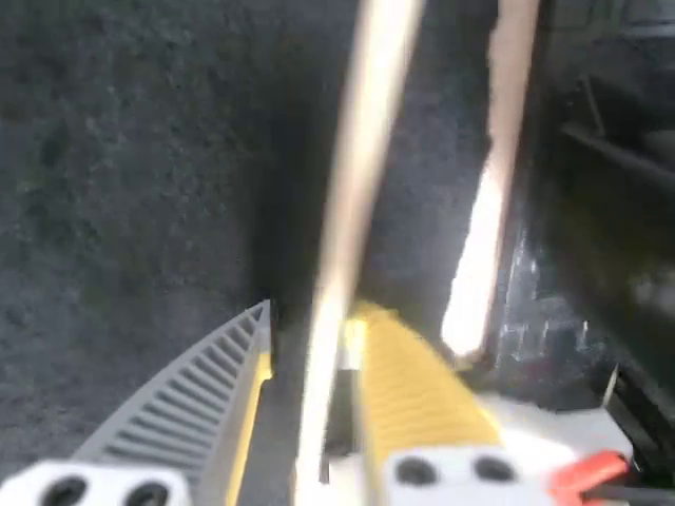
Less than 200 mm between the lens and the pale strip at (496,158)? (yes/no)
yes
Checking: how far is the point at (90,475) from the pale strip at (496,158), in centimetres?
Roughly 11.6 cm.
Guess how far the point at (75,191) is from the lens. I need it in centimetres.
The point at (75,191) sits about 12.2 cm away.
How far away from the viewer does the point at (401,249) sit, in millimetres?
Estimated at 141 mm.
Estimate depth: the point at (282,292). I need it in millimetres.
Around 136 mm.
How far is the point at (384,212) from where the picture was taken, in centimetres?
Its depth is about 13.6 cm.
